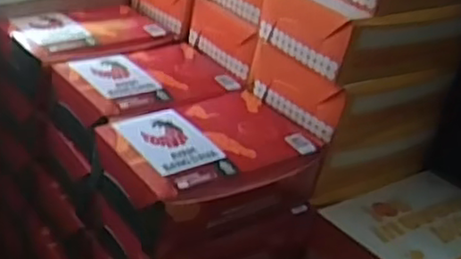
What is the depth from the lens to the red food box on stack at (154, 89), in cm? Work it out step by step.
Opposite edges: (54, 125), (206, 55)
Real size across the view ≈ 17.0 cm
Size in pixels = sqrt((206 - 54)^2 + (125 - 55)^2) = 167 px
Focal length ≈ 670 px
Depth = focal length * real size / size in pixels = 670 * 17.0 / 167 = 68.2 cm
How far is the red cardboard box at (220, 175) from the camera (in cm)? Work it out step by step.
Opposite edges: (105, 202), (296, 125)
Real size across the view ≈ 18.5 cm
Size in pixels = sqrt((296 - 105)^2 + (202 - 125)^2) = 206 px
Depth = focal length * real size / size in pixels = 670 * 18.5 / 206 = 60.2 cm
